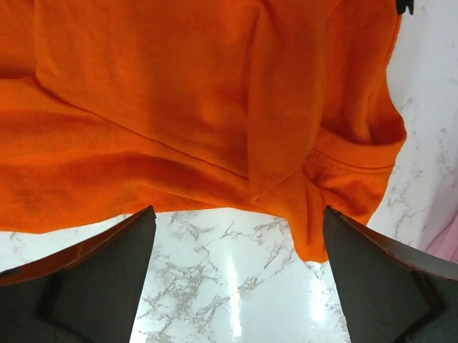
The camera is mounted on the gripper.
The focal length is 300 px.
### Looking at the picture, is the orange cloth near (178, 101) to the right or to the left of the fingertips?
left

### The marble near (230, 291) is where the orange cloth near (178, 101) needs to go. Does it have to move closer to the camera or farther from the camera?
farther

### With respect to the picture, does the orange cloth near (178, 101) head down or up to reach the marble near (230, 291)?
down

